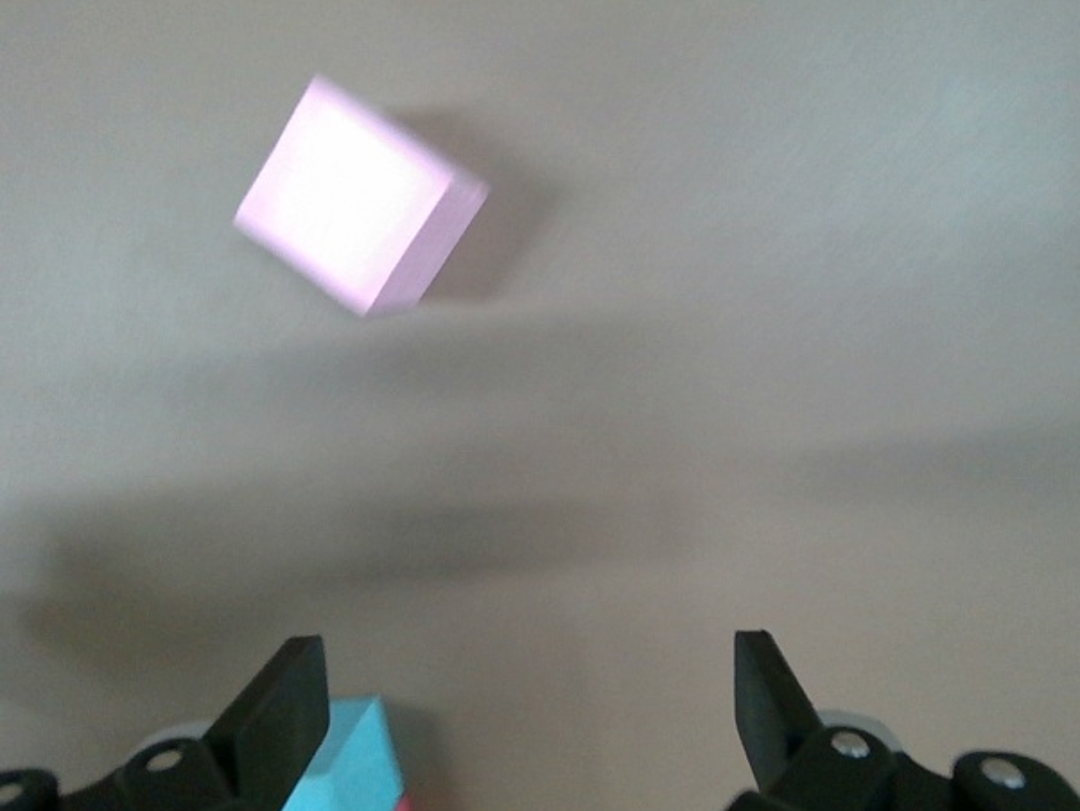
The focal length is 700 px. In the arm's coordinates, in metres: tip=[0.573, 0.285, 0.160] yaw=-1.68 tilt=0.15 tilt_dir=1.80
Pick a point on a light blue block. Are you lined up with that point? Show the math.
Light blue block: pixel (352, 779)
Where the gripper would land: (602, 458)
Error right in the image ≈ -0.118 m
Error up in the image ≈ -0.153 m
Image right, in the arm's axes = (cos(yaw), sin(yaw)) = (cos(-1.68), sin(-1.68)) = (-0.109, -0.994)
Image up, in the arm's axes = (-sin(yaw), cos(yaw)) = (0.994, -0.109)
Move = error right × image right + error up × image up = -0.118 × (-0.109, -0.994) + (-0.153) × (0.994, -0.109) = (-0.139, 0.134) m
New position = tip + move = (0.573, 0.285) + (-0.139, 0.134) = (0.434, 0.419) m
Distance to move = √((-0.139)² + 0.134²) = 0.193 m
Lined up (within 0.02 m)? 0.193 ≥ 0.02, so no
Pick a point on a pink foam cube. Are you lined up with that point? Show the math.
Pink foam cube: pixel (352, 198)
Where the gripper would land: (602, 458)
Error right in the image ≈ -0.084 m
Error up in the image ≈ 0.114 m
Image right, in the arm's axes = (cos(yaw), sin(yaw)) = (cos(-1.68), sin(-1.68)) = (-0.109, -0.994)
Image up, in the arm's axes = (-sin(yaw), cos(yaw)) = (0.994, -0.109)
Move = error right × image right + error up × image up = -0.084 × (-0.109, -0.994) + 0.114 × (0.994, -0.109) = (0.122, 0.071) m
New position = tip + move = (0.573, 0.285) + (0.122, 0.071) = (0.695, 0.356) m
Distance to move = √(0.122² + 0.071²) = 0.141 m
Lined up (within 0.02 m)? 0.141 ≥ 0.02, so no
